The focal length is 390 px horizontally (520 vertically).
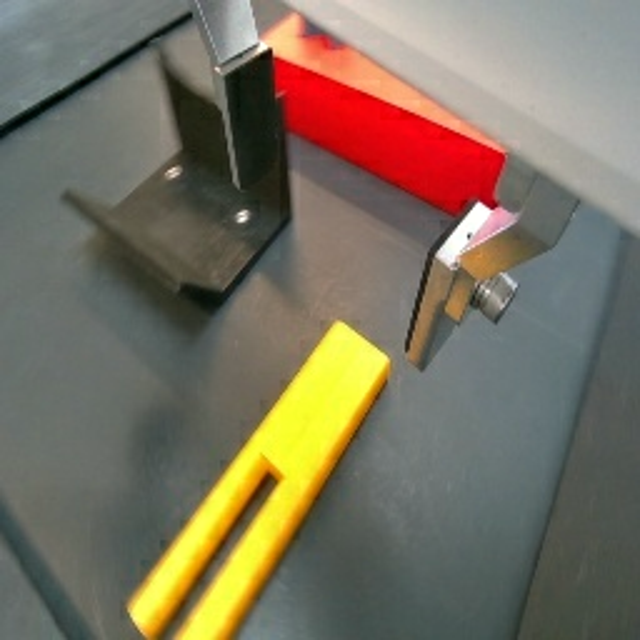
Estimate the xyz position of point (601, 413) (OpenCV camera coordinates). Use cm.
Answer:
(14.7, 3.6, 19.7)

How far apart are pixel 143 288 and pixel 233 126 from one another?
0.16 m

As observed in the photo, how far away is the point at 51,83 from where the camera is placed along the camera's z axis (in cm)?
39.4

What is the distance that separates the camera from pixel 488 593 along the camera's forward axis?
0.573 ft

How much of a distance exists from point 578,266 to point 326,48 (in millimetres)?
230

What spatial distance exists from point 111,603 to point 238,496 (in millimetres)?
68

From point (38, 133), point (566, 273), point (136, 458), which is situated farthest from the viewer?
point (38, 133)

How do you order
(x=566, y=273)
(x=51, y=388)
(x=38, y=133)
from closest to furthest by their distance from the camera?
(x=51, y=388) → (x=566, y=273) → (x=38, y=133)

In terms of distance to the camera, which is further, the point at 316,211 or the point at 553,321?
the point at 316,211

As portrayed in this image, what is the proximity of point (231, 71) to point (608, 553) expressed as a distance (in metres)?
0.20

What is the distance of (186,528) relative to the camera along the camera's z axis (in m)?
0.19

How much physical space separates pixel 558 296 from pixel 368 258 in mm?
126

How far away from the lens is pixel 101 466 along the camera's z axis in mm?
211

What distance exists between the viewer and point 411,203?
303 mm

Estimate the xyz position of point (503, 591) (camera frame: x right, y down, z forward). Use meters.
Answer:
(0.087, 0.092, 0.175)

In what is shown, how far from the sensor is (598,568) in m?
0.15

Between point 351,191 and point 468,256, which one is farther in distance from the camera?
point 351,191

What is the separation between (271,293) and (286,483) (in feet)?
0.35

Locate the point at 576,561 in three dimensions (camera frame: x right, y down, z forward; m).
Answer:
(0.111, 0.076, 0.162)

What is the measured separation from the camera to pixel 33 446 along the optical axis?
0.717 feet

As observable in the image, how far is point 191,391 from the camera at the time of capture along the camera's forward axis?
0.759ft

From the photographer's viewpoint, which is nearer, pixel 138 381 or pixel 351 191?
pixel 138 381

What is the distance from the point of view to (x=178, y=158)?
0.33 metres
